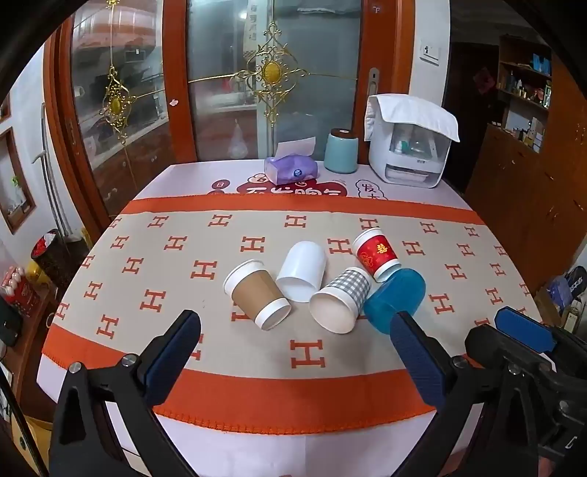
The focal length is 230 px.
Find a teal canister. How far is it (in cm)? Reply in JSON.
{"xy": [341, 155], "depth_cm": 65.6}
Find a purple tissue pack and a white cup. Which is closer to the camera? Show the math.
Purple tissue pack: at (294, 168), depth ≈ 61.0 cm
White cup: at (300, 275), depth ≈ 31.6 cm
Comparison: 31.6 < 61.0
Closer to the camera: white cup
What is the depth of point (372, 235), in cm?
37.1
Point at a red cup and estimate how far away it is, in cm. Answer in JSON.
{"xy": [374, 250], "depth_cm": 36.1}
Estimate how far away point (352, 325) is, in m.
0.275
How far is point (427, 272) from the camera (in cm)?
39.7
